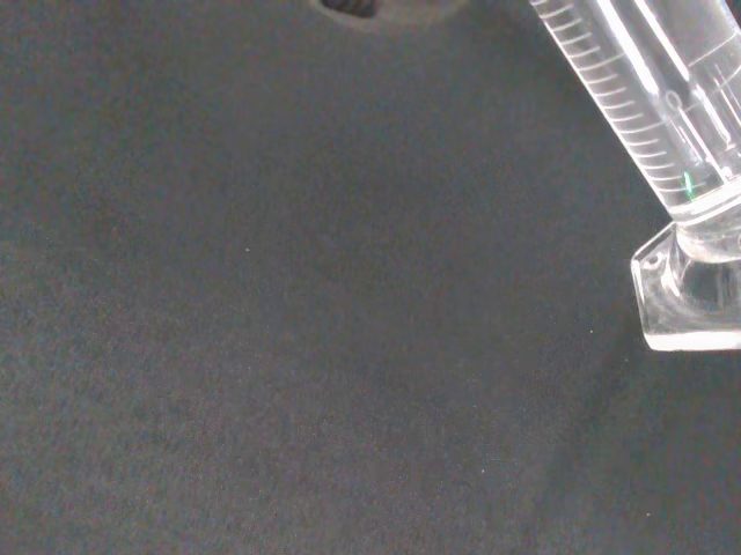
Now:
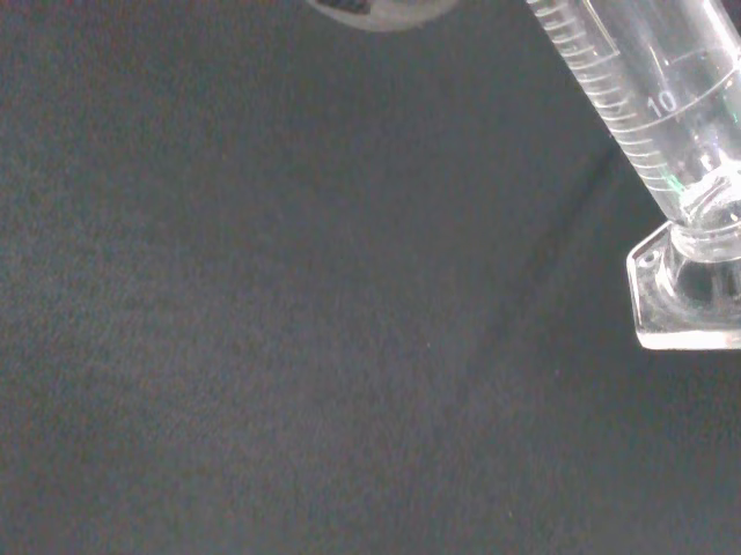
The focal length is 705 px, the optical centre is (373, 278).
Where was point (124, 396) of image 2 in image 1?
[125, 520]
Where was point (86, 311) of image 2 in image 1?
[90, 418]
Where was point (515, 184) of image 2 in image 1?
[577, 281]
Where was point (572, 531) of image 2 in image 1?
out of view
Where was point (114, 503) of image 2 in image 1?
out of view
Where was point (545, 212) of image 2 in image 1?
[616, 313]
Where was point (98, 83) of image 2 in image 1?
[122, 176]
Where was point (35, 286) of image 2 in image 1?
[39, 387]
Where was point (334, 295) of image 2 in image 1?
[368, 406]
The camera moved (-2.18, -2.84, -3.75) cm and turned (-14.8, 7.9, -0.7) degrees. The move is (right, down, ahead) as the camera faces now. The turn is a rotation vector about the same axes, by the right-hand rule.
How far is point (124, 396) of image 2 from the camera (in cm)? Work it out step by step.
Match in image 1: (125, 520)
Lens distortion: small
Corrected for the turn = (125, 520) rotated by (14.8, -7.9, 0.7) degrees = (24, 333)
Disparity in x = 24 - 124 = -100 px
Pixels from centre = 24 - 373 = -349 px
Depth = (focal length × move right - pixels from centre × move ahead) / disparity = (705 × (-2.18) - (-349) × (-3.75)) / (-100) = (-1536.9 - 1308.75) / (-100) = -2845.65 / (-100) = 28.5 cm
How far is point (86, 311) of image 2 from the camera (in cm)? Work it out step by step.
Match in image 1: (90, 418)
Lens distortion: small
Corrected for the turn = (90, 418) rotated by (14.8, -7.9, 0.7) degrees = (-25, 233)
Disparity in x = -25 - 86 = -111 px
Pixels from centre = -25 - 373 = -398 px
Depth = (focal length × move right - pixels from centre × move ahead) / disparity = (705 × (-2.18) - (-398) × (-3.75)) / (-111) = (-1536.9 - 1492.5) / (-111) = -3029.4 / (-111) = 27.3 cm
